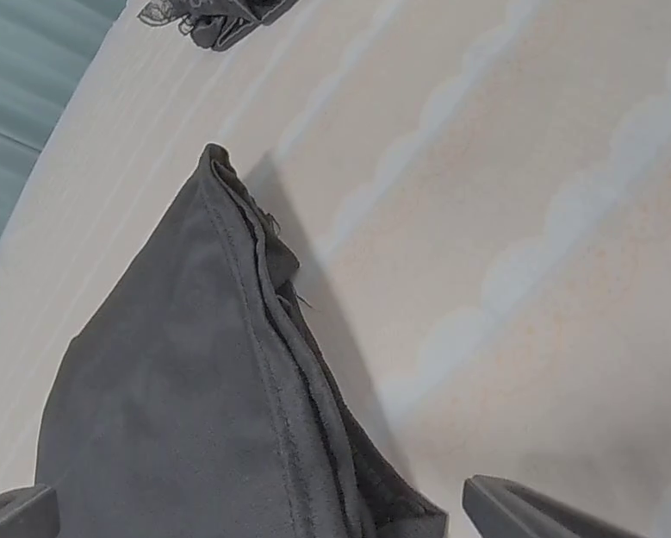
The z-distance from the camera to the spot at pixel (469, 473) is 0.120m.
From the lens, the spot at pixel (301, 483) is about 0.127m away.
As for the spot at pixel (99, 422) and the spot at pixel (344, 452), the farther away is the spot at pixel (99, 422).
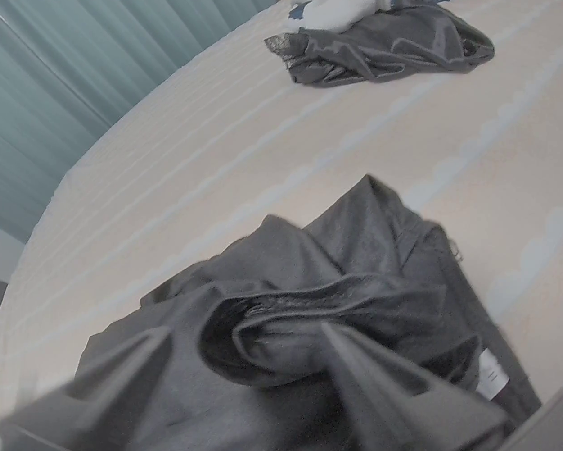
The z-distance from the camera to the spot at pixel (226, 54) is 0.587m.
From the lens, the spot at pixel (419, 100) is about 0.180m away.
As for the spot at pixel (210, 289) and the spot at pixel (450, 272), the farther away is the spot at pixel (210, 289).
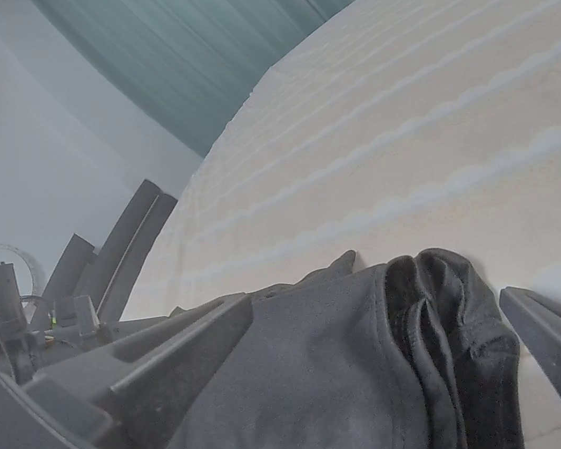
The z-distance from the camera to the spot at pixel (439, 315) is 0.103m.
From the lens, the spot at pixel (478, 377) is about 0.079m away.
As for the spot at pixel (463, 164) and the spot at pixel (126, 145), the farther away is the spot at pixel (126, 145).
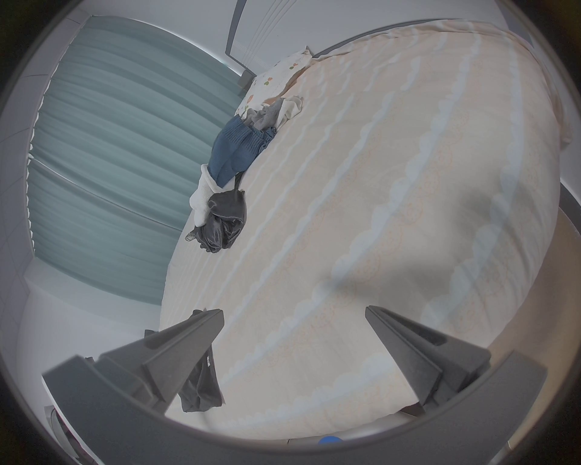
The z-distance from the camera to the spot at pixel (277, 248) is 0.208m.
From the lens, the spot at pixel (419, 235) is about 0.093m away.
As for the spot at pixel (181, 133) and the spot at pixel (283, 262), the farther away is the spot at pixel (181, 133).
